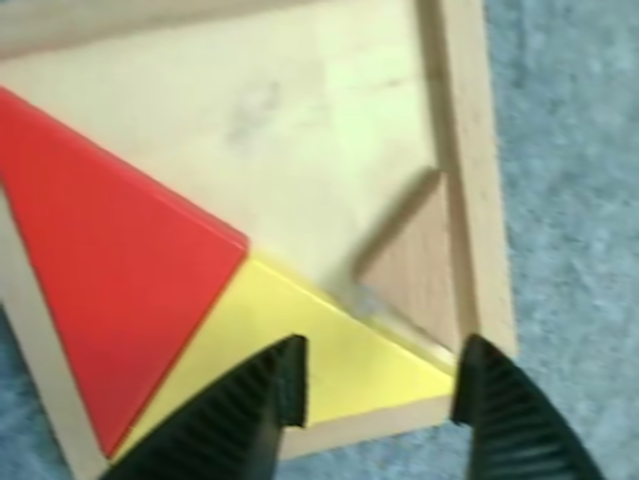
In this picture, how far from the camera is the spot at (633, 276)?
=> ~15.4 cm
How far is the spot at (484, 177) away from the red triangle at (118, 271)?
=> ~8.9 cm
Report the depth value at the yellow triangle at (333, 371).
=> ~14.4 cm
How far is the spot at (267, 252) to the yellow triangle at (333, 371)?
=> ~3.4 cm
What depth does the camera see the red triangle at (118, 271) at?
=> ~13.4 cm
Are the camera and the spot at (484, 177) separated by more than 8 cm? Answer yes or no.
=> Yes
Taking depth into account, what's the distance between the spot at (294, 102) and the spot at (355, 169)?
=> ~2.1 cm
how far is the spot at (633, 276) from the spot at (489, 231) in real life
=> ~4.9 cm
